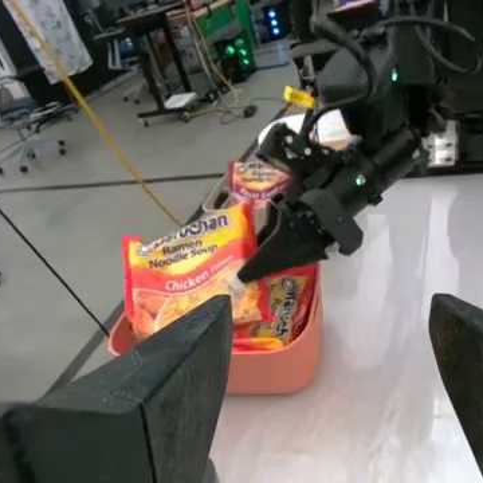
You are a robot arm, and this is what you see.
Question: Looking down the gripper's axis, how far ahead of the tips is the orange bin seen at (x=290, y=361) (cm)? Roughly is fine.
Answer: 22

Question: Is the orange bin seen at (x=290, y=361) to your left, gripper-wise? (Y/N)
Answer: Y

